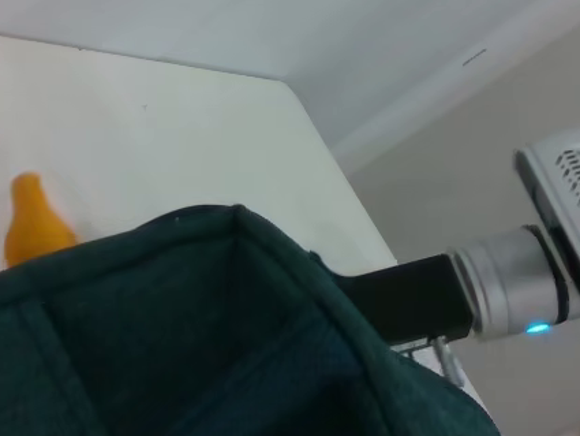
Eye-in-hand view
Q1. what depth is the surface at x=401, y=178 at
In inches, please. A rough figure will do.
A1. 65 inches

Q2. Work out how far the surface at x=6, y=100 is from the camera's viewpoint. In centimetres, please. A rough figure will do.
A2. 49 centimetres

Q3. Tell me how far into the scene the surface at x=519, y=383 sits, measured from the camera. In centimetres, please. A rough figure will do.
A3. 164 centimetres

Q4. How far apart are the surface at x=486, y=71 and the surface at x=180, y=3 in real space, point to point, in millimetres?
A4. 936 millimetres

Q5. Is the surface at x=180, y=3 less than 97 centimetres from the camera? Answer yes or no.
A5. yes

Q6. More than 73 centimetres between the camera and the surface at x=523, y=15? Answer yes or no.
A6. yes

